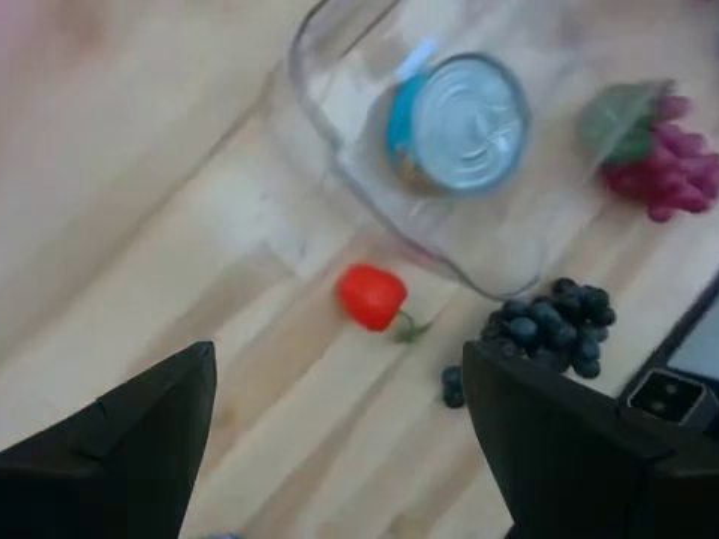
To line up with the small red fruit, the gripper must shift right.
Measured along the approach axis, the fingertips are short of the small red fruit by 18.4cm.
